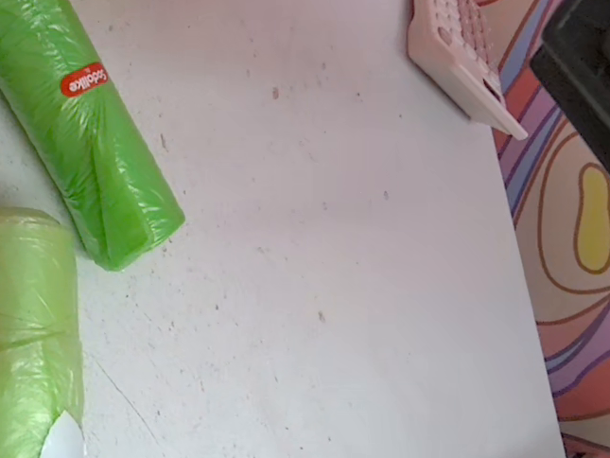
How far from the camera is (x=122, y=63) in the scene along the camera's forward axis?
32.2 centimetres

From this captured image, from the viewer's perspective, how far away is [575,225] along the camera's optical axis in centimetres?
71.5

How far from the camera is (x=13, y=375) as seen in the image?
19.5 centimetres

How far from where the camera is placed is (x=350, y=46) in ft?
1.660

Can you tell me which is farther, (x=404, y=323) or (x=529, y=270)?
(x=529, y=270)

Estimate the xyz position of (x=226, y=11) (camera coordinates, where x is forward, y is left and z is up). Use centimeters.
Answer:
(39.8, 5.0, 12.5)

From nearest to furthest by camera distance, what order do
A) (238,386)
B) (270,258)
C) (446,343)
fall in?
1. (238,386)
2. (270,258)
3. (446,343)

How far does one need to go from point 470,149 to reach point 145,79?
1.218ft

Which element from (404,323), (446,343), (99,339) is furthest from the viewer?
(446,343)

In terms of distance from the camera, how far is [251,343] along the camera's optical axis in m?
0.363

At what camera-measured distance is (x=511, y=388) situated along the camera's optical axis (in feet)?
1.995

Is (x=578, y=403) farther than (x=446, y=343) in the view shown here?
Yes

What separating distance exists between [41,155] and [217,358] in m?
0.141

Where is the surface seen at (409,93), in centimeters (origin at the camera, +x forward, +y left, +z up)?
(56.5, -7.4, 10.1)

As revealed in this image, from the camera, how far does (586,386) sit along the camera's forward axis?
72.4 centimetres

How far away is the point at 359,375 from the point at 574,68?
27.5cm

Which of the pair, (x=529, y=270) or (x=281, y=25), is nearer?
(x=281, y=25)

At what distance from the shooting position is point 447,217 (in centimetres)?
57.5

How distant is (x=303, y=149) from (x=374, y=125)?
0.307ft

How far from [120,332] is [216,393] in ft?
0.225

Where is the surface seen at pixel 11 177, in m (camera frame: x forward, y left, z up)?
(0.256, 0.126, 0.022)

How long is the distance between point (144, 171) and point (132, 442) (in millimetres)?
119

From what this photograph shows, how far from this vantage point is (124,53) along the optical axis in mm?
325
